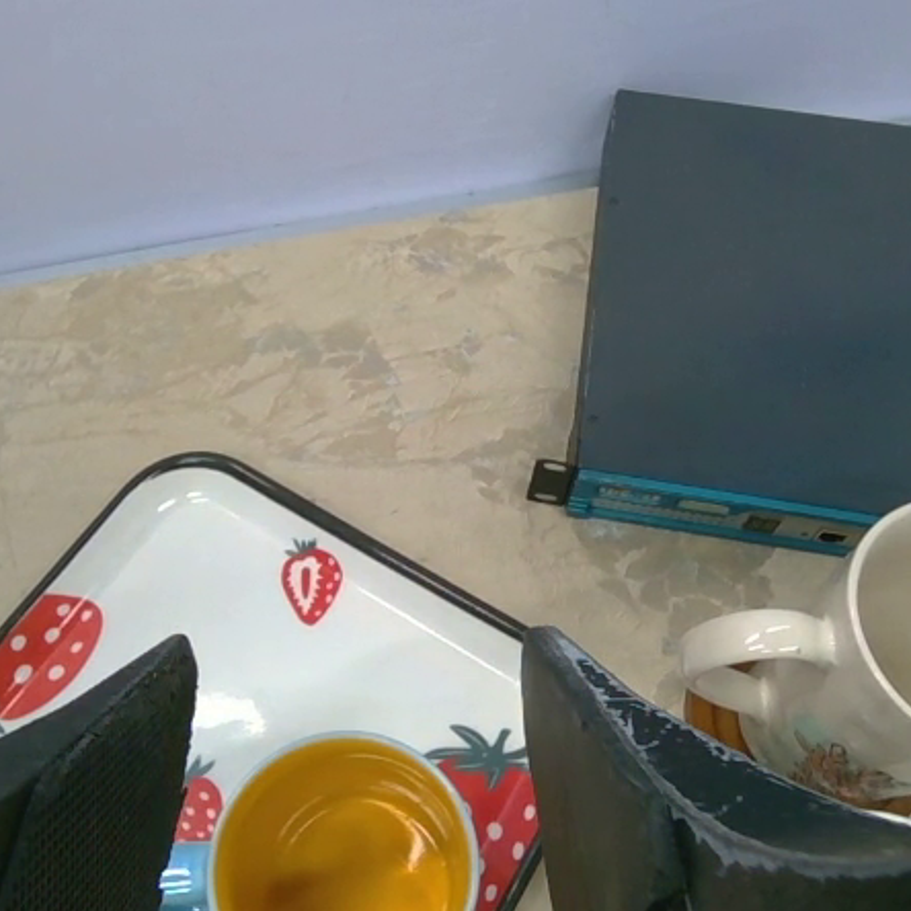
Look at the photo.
The tray @ (345, 643) sits 11.3 in from the gripper's fingertips.
